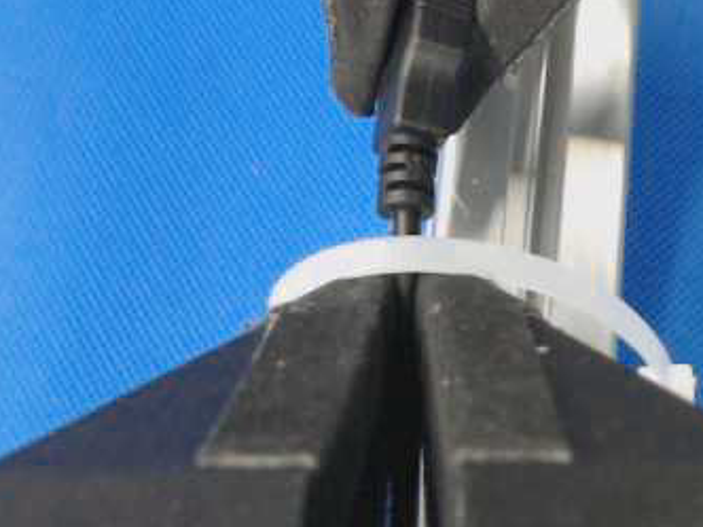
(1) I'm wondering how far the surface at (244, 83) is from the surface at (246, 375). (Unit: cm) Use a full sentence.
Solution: distance from the surface at (246, 375) to the surface at (244, 83) is roughly 14.1 centimetres
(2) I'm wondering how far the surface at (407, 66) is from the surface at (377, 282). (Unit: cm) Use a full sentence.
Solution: distance from the surface at (377, 282) to the surface at (407, 66) is roughly 2.3 centimetres
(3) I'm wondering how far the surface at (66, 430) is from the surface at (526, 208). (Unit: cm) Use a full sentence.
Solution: distance from the surface at (526, 208) to the surface at (66, 430) is roughly 12.9 centimetres
